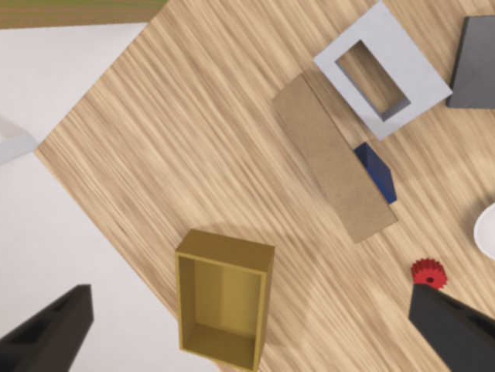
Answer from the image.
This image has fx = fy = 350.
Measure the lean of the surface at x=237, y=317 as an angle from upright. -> 90°
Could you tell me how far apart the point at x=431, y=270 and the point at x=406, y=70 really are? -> 256 mm
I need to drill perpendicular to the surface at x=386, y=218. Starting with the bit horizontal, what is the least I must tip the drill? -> 53°
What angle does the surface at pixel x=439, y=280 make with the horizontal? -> 0°
